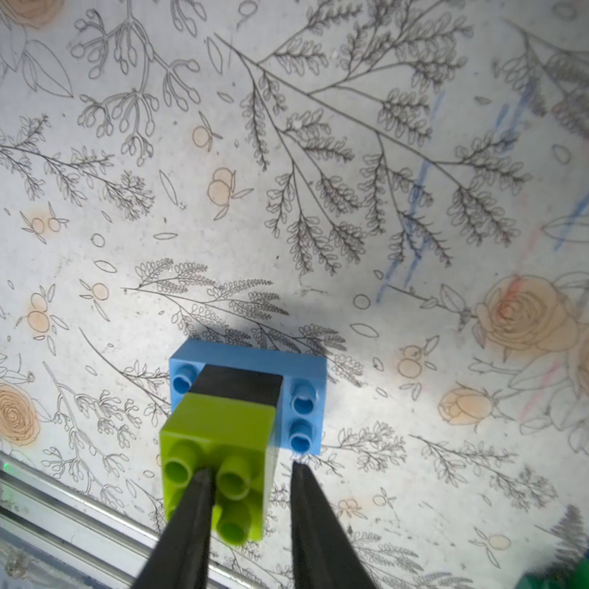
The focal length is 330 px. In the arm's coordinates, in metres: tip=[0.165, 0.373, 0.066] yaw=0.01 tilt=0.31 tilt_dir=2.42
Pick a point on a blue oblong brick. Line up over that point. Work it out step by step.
Blue oblong brick: pixel (246, 357)
Spot straight below the gripper: (253, 483)
Offset right in the picture ≈ -0.014 m
Offset up in the picture ≈ 0.015 m
Picture right, in the arm's axes = (cos(yaw), sin(yaw)) = (cos(0.01), sin(0.01)) = (1.000, 0.010)
Picture up, in the arm's axes = (-sin(yaw), cos(yaw)) = (-0.010, 1.000)
Move = offset right * picture right + offset up * picture up = -0.014 * (1.000, 0.010) + 0.015 * (-0.010, 1.000) = (-0.014, 0.015) m
Goal = tip + move = (0.165, 0.373) + (-0.014, 0.015) = (0.151, 0.388) m
Distance to move = sqrt((-0.014)^2 + 0.015^2) = 0.021 m
Lined up to begin with (within 0.02 m)? 0.021 >= 0.02, so no
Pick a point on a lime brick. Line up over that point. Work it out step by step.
Lime brick: pixel (219, 424)
Spot straight below the gripper: (253, 483)
Offset right in the picture ≈ -0.012 m
Offset up in the picture ≈ 0.012 m
Picture right, in the arm's axes = (cos(yaw), sin(yaw)) = (cos(0.01), sin(0.01)) = (1.000, 0.010)
Picture up, in the arm's axes = (-sin(yaw), cos(yaw)) = (-0.010, 1.000)
Move = offset right * picture right + offset up * picture up = -0.012 * (1.000, 0.010) + 0.012 * (-0.010, 1.000) = (-0.012, 0.012) m
Goal = tip + move = (0.165, 0.373) + (-0.012, 0.012) = (0.153, 0.385) m
Distance to move = sqrt((-0.012)^2 + 0.012^2) = 0.017 m
Lined up to begin with (within 0.02 m)? 0.017 < 0.02, so yes
